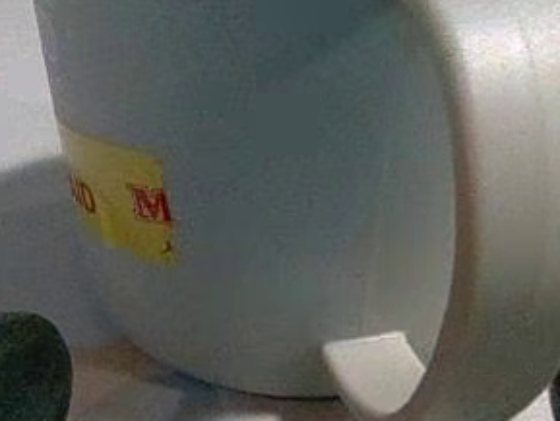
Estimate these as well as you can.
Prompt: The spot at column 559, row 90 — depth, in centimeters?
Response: Approximately 6.3 cm

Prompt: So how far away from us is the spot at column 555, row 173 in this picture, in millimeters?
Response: Approximately 61 mm

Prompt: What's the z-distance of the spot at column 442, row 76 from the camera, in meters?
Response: Approximately 0.064 m

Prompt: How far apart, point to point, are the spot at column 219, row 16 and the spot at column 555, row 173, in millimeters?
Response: Approximately 39 mm

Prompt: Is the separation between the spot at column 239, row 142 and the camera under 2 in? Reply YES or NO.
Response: NO

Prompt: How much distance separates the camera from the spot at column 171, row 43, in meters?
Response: Approximately 0.087 m

